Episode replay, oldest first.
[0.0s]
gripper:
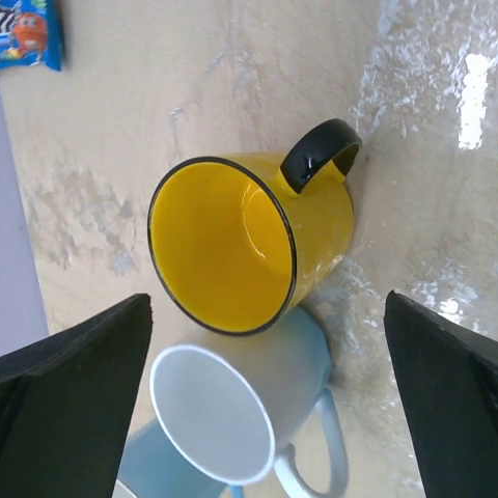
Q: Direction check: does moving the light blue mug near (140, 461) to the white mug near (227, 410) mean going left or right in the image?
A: right
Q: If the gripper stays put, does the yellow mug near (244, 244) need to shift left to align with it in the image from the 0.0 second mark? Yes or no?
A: No
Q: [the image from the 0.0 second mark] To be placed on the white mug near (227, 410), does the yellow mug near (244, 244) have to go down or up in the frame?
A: down
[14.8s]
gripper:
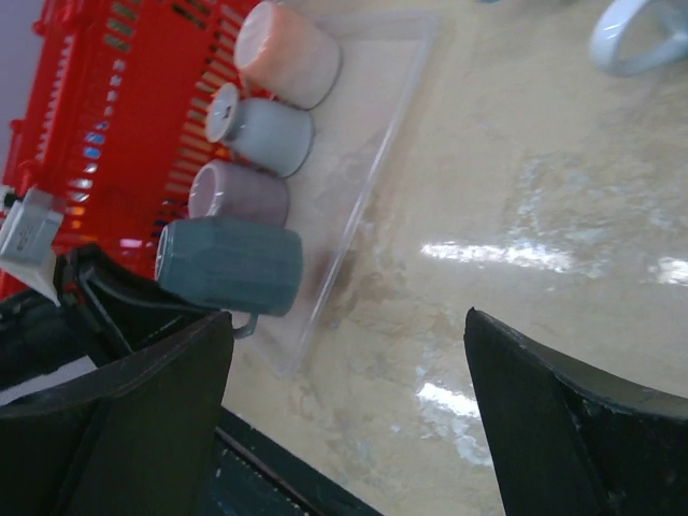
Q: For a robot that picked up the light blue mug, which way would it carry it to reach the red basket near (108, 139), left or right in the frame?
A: left
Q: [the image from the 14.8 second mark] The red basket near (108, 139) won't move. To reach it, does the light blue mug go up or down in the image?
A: up
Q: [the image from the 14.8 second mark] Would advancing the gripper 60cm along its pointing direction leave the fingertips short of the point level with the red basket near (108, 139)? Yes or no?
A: No
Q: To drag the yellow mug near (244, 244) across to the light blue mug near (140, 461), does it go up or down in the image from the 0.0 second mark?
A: down
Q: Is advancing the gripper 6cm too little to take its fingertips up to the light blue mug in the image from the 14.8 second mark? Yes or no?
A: Yes
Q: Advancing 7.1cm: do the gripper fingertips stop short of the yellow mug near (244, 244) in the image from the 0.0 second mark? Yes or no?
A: Yes
